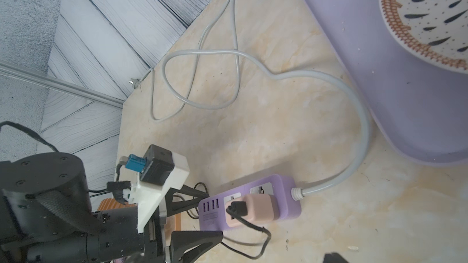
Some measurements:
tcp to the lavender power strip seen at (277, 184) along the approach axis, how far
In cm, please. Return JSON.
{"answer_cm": 11.2}
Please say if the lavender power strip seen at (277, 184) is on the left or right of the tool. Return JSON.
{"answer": "right"}
